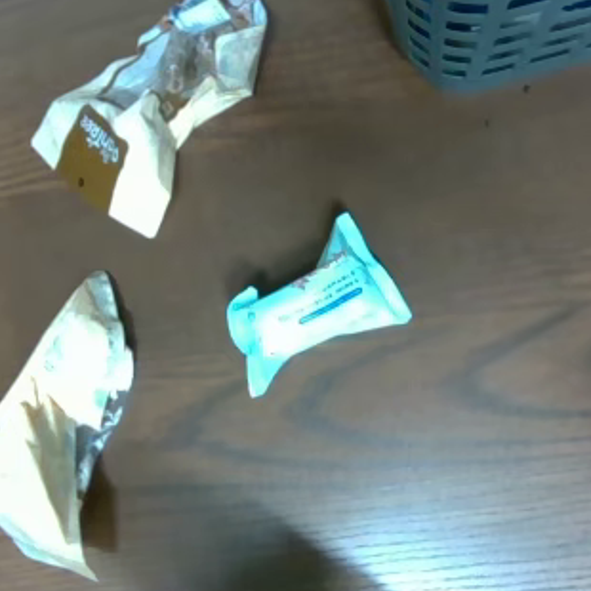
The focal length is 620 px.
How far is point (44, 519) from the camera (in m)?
0.412
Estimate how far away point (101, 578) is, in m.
0.454
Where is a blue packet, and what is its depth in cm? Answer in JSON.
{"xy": [319, 305], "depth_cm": 41.4}
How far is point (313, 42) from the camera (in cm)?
50.3
